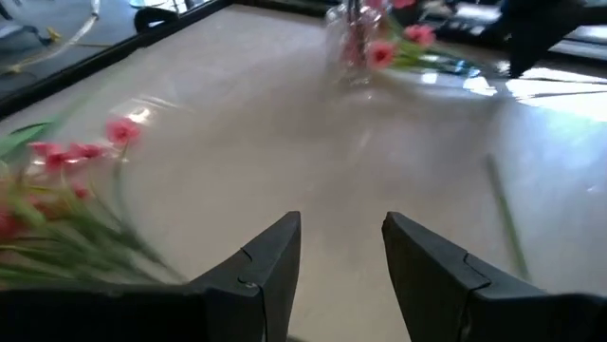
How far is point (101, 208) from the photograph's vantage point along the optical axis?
279mm

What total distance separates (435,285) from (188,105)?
1.279 feet

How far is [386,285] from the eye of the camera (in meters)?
0.22

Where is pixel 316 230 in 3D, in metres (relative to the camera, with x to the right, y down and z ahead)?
(0.008, 0.047, 0.255)

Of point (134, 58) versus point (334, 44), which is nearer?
point (334, 44)

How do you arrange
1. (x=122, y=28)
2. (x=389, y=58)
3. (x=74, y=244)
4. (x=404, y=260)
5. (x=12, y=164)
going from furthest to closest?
(x=122, y=28) → (x=389, y=58) → (x=12, y=164) → (x=74, y=244) → (x=404, y=260)

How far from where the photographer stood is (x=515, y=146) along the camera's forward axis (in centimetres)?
31.6

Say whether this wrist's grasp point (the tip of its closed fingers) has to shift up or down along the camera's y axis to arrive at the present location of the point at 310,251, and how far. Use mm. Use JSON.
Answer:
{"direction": "down", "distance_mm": 42}

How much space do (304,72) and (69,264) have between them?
348 mm

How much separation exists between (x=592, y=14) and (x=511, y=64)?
9.8cm

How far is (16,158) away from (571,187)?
55.8 cm

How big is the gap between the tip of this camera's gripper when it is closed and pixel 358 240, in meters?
0.15

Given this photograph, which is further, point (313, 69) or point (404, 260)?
point (313, 69)

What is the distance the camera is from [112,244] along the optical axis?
0.829 ft

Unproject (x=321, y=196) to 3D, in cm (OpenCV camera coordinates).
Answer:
(1.4, 2.0, 28.1)

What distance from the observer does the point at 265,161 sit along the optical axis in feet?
1.03

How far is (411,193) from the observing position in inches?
10.99

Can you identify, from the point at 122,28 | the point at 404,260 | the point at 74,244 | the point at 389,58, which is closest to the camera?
the point at 404,260

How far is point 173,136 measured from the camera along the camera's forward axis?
35.2 centimetres

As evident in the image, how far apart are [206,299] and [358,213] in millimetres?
240

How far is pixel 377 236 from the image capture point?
0.25 metres

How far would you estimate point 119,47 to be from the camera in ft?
1.63

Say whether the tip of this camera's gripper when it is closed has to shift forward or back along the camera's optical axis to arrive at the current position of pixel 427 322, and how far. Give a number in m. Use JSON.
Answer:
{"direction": "back", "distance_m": 0.039}

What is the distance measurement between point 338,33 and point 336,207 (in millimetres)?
218

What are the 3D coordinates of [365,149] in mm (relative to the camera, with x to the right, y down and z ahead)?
(62, -25, 322)

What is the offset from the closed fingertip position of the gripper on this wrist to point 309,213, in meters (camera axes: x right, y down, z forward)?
(-0.007, 0.015, 0.159)

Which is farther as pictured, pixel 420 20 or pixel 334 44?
pixel 420 20
